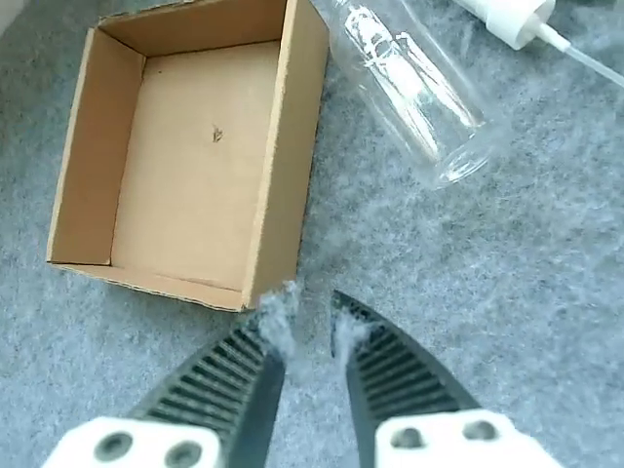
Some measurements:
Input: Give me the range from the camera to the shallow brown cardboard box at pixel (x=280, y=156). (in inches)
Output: 8.0 in, roughly.
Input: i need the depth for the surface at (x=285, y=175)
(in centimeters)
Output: Estimated at 20.8 cm.
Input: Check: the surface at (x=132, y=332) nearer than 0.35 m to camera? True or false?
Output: True.
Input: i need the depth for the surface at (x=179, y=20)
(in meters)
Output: Depth: 0.254 m.
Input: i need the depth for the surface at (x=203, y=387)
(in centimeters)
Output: Approximately 9.4 cm.
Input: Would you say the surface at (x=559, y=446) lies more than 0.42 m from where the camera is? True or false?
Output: False.
